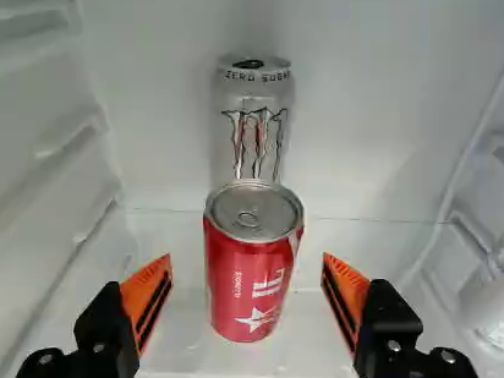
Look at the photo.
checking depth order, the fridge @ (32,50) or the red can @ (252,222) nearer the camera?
the red can
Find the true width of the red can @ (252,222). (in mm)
roughly 48 millimeters
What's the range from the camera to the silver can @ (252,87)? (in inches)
roughly 7.8 inches
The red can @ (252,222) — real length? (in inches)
roughly 4.1 inches
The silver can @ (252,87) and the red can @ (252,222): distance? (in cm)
roughly 10.0 centimeters
